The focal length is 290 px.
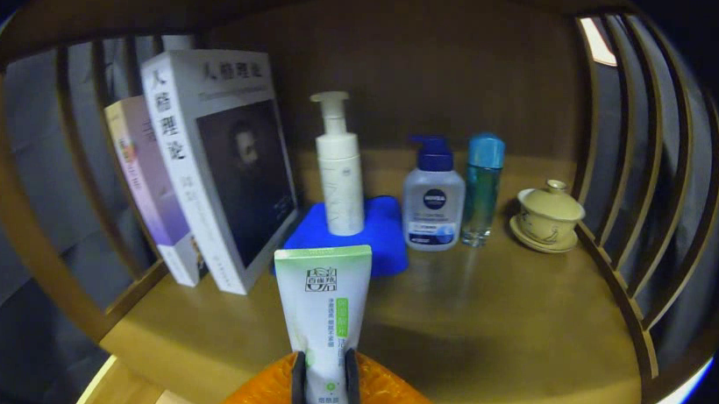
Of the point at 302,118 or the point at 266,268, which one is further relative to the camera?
the point at 302,118

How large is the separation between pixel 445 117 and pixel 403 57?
0.10m

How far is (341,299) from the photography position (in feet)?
0.41

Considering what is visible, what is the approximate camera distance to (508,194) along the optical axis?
36.5cm

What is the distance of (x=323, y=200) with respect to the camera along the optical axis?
422 millimetres

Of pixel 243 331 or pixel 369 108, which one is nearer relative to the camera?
pixel 243 331

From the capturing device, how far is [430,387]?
0.15 meters

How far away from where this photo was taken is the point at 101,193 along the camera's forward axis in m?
0.20

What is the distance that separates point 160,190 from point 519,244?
39.4 cm

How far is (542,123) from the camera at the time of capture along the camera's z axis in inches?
12.12

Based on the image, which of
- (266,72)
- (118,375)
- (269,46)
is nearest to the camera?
(118,375)

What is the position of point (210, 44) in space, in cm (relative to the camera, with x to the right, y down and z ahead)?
(-21.1, -28.9, 33.0)

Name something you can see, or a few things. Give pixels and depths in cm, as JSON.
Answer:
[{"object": "white pump bottle", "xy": [338, 165], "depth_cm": 28.6}, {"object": "lidded teacup", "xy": [547, 218], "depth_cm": 25.9}, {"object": "slim teal bottle", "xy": [483, 186], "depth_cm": 27.2}, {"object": "blue-capped pump bottle", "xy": [433, 195], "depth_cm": 27.1}, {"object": "blue cloth", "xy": [382, 236], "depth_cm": 29.6}, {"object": "wooden countertop", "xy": [499, 344], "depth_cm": 18.1}]

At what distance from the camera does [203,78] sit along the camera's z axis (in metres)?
0.20

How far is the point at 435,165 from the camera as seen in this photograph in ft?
0.85

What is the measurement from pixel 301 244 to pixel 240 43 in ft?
1.11

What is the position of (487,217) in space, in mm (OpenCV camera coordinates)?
(139, 15, 291)

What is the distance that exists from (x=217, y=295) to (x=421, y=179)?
24.3cm
